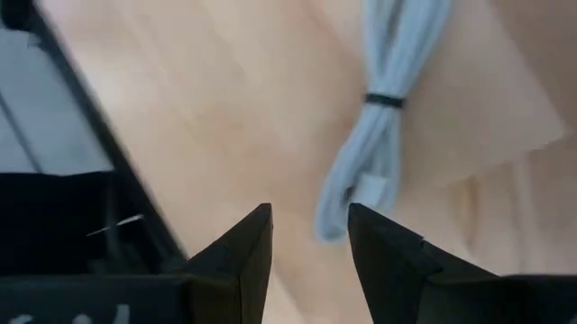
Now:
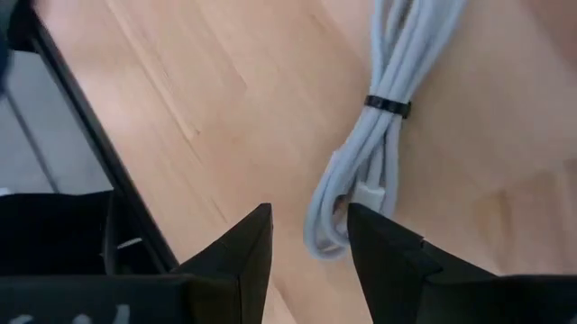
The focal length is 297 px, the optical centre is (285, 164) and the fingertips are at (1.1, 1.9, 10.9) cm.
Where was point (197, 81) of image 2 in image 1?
[198, 68]
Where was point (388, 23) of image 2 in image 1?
[379, 23]
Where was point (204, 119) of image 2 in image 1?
[203, 103]
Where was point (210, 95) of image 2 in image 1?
[210, 82]
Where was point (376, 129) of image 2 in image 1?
[378, 124]
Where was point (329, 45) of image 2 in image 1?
[326, 42]
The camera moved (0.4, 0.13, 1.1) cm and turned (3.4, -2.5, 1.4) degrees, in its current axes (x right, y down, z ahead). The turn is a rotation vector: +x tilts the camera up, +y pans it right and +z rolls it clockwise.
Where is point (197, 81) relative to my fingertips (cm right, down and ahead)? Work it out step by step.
Match in image 1: (198, 68)
Lens distortion: small
Corrected for the turn = (198, 68) rotated by (-3.4, 2.5, -1.4) degrees = (211, 90)
Disparity in x = 211 - 197 = 14 px
Pixels from centre = 211 - 285 = -74 px
Depth = (focal length * move right - pixels from centre * move ahead) / disparity = (297 * 0.4 - (-74) * 1.1) / 14 = (118.8 - (-81.4)) / 14 = 200.2 / 14 = 14.3 cm
Right of the camera = (x - centre x) * depth / focal length = (197 - 285) * 14.3 / 297 = -4.2 cm
Down from the camera = (y - centre y) * depth / focal length = (81 - 164) * 14.3 / 297 = -4.0 cm
From the fingertips = (right, down, depth) - fingertips = (-4.2, -4.0, 14.3) - (1.1, 1.9, 10.9) = (-5.3, -5.9, 3.4) cm
Would the fingertips close on that exact spot? no
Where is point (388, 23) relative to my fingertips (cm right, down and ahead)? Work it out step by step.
Match in image 1: (379, 23)
Lens distortion: small
Corrected for the turn = (379, 23) rotated by (-3.4, 2.5, -1.4) degrees = (388, 40)
Disparity in y = 40 - 23 = 17 px
Pixels from centre = 40 - 164 = -124 px
Depth = (focal length * move down - pixels from centre * move ahead) / disparity = (297 * 0.13 - (-124) * 1.1) / 17 = (38.61 - (-136.4)) / 17 = 175.01 / 17 = 10.3 cm
Right of the camera = (x - centre x) * depth / focal length = (388 - 285) * 10.3 / 297 = 3.6 cm
Down from the camera = (y - centre y) * depth / focal length = (23 - 164) * 10.3 / 297 = -4.9 cm
From the fingertips = (right, down, depth) - fingertips = (3.6, -4.9, 10.3) - (1.1, 1.9, 10.9) = (2.5, -6.8, -0.6) cm
Would the fingertips close on that exact spot? no
